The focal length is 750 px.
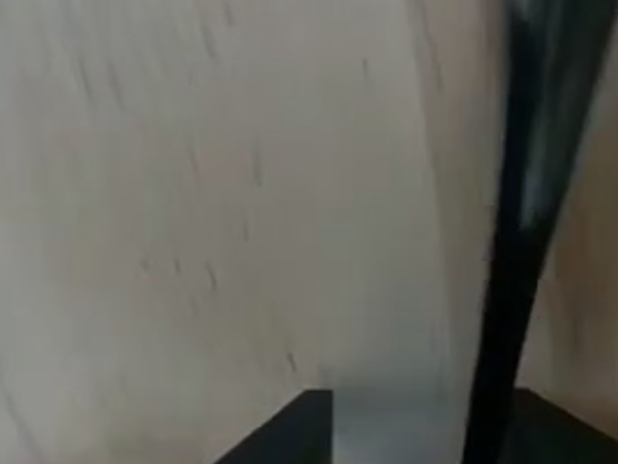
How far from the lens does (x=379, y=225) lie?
0.309ft

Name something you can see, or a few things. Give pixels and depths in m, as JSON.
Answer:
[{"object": "dark-handled fork", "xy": [538, 151], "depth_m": 0.089}]

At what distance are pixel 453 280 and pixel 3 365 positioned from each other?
6.3 centimetres

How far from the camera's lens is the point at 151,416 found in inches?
4.18

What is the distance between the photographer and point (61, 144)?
95 millimetres

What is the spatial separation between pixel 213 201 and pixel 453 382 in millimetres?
40

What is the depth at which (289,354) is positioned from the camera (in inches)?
3.97

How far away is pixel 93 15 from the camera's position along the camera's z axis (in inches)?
3.56

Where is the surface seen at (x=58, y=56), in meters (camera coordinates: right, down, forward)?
(-0.029, -0.020, 0.092)

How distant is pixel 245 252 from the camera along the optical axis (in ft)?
0.318

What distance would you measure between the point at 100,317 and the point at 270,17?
0.045 m

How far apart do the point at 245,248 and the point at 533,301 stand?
0.038m

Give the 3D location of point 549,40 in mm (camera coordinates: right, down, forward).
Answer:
(28, -22, 85)

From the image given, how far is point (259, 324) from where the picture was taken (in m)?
0.100

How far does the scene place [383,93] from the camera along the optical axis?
0.293 feet
